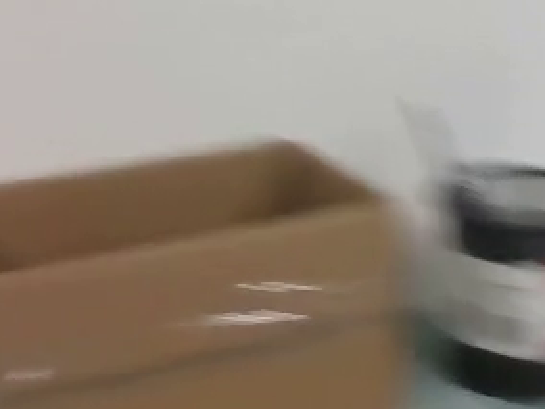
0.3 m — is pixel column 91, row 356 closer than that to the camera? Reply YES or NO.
NO

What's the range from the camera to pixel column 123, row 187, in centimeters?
That's 58.4 cm.

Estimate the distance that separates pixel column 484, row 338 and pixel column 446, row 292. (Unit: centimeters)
Somewhere around 3.5 cm.

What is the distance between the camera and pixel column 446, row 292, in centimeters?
Its depth is about 64.8 cm.

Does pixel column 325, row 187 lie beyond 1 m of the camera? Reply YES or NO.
NO

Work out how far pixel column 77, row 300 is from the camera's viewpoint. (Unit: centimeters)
About 47.2 cm from the camera.

